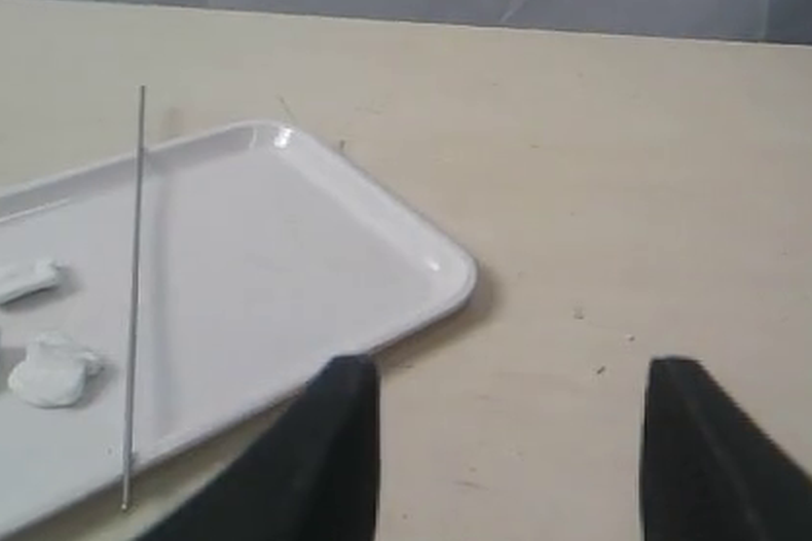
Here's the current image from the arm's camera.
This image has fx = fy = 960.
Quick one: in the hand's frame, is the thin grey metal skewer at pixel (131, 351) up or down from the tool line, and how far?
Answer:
down by 12.6 centimeters
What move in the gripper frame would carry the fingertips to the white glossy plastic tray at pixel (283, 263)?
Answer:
left by 10.3 centimeters; down by 11.8 centimeters; forward by 29.0 centimeters
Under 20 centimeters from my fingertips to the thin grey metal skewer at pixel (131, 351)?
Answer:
no
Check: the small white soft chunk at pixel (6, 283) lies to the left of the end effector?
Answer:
yes
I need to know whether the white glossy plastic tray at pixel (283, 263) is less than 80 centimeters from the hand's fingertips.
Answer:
yes
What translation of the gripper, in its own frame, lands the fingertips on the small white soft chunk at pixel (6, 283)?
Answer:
left by 20.9 centimeters; down by 11.2 centimeters; forward by 26.0 centimeters
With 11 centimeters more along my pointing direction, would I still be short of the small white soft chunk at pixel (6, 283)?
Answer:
yes
